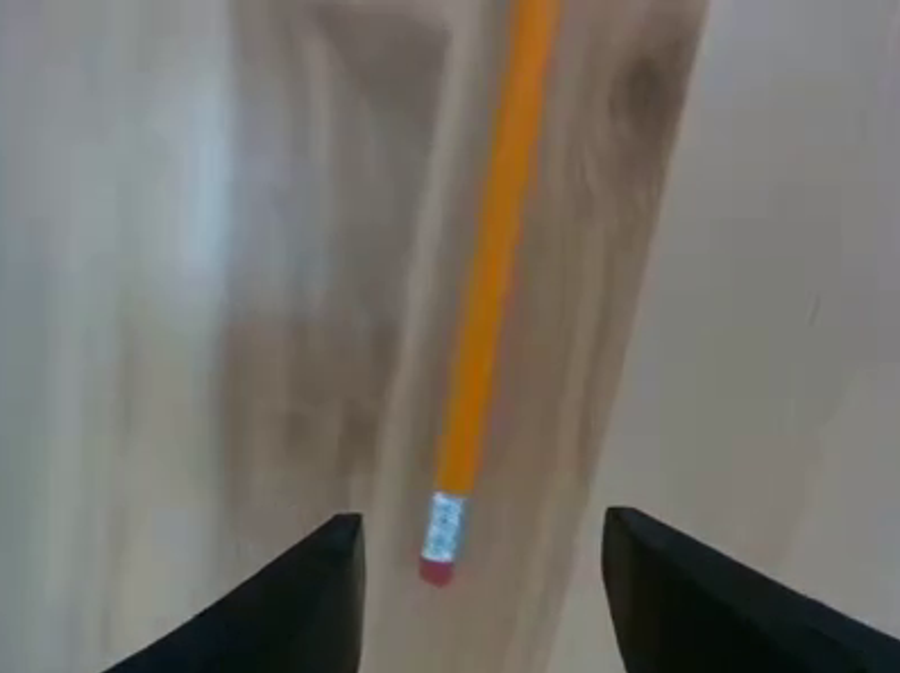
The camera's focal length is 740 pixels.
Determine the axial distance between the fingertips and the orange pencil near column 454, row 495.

3.6 centimeters

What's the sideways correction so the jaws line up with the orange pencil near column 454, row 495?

left 0.2 centimeters

